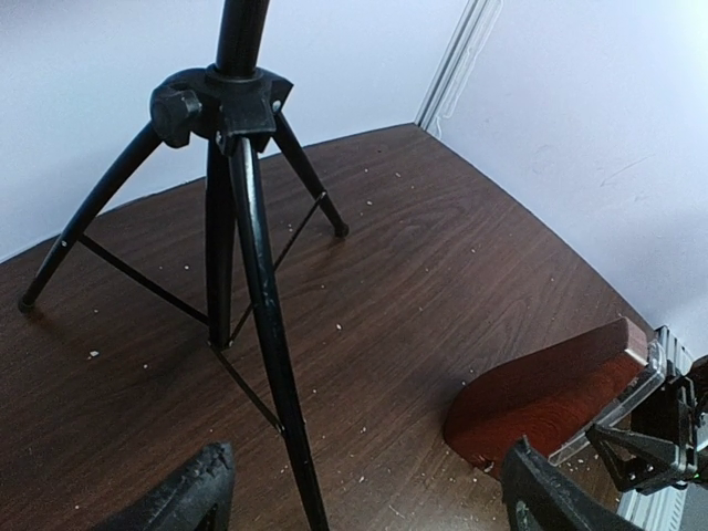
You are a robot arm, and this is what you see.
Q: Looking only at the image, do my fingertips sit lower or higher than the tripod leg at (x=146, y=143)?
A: The fingertips are lower in the image.
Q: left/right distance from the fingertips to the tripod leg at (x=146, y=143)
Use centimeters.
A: Estimate: 11.6 cm left.
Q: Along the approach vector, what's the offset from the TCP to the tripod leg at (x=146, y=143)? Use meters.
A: 0.111 m or so.
